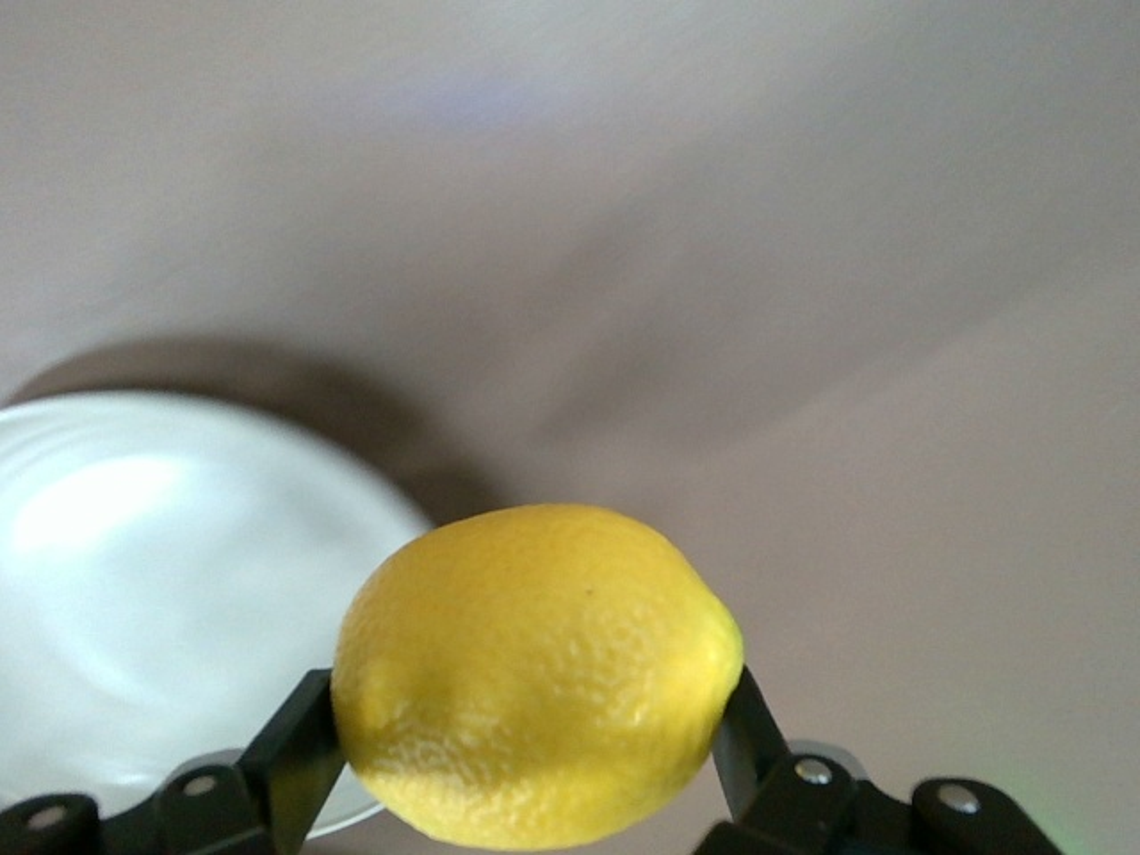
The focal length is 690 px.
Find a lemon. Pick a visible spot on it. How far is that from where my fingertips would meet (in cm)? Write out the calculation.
Where the fingertips would meet: at (528, 681), depth ~ 16.4 cm
Lemon: at (537, 668), depth ~ 11.4 cm
Ahead = object depth - fingertip depth = 11.4 - 16.4 = -5.0 cm
Right of the fingertips ~ 0.5 cm
Down from the fingertips ~ -2.0 cm
Straight-line distance = sqrt(ahead**2 + right**2 + down**2) = sqrt((-5.0)**2 + 0.5**2 + (-2.0)**2) = 5.4 cm
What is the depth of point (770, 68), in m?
0.18
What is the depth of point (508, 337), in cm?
21.3
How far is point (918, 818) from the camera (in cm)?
9.9
